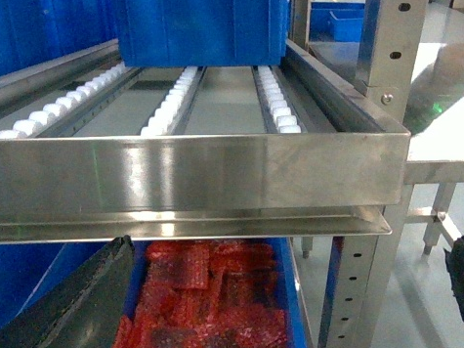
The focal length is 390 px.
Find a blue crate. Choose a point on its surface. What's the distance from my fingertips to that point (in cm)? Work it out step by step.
Where the fingertips would meet: pixel (288, 246), depth ~ 10.1 cm
Blue crate: pixel (208, 19), depth ~ 73.4 cm
Ahead = object depth - fingertip depth = 73.4 - 10.1 = 63.3 cm
Right of the fingertips ~ -9.3 cm
Down from the fingertips ~ -28.3 cm
Straight-line distance = sqrt(ahead**2 + right**2 + down**2) = sqrt(63.3**2 + (-9.3)**2 + (-28.3)**2) = 70.0 cm
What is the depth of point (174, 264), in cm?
88.5
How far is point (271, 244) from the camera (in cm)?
92.8
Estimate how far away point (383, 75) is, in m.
0.415
